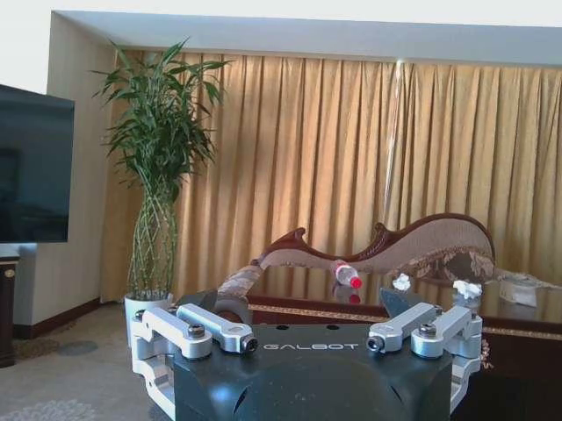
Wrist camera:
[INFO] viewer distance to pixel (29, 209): 84 in.
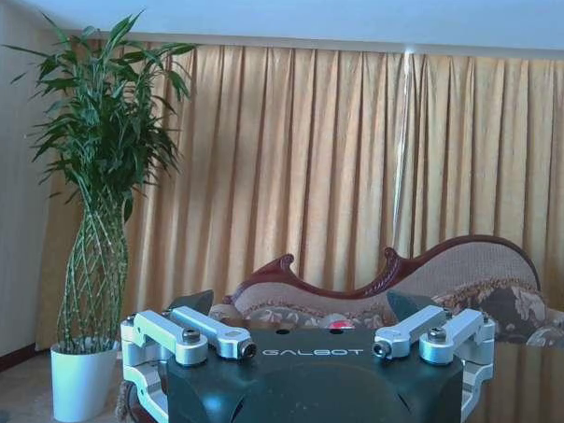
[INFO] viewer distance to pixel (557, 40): 88 in.
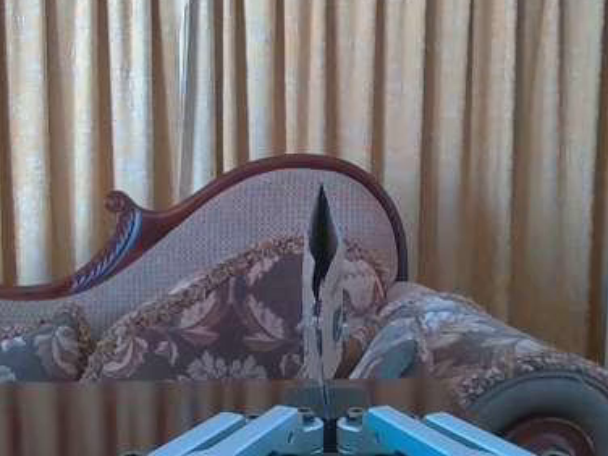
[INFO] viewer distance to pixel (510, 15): 94 in.
